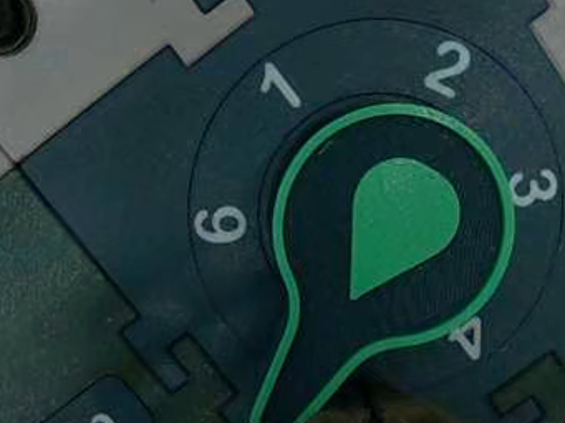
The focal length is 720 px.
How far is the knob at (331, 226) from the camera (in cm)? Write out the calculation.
Actual span ≈ 3.8 cm
Opposite edges: (290, 161), (408, 346)
Span in pixels = sqrt((408 - 290)^2 + (346 - 161)^2) = 219 px
Distance = focal length * actual span / span in pixels = 720 * 3.8 / 219 = 12.5 cm
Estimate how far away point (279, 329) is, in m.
0.144
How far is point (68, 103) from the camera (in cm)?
13.4
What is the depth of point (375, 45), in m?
0.135
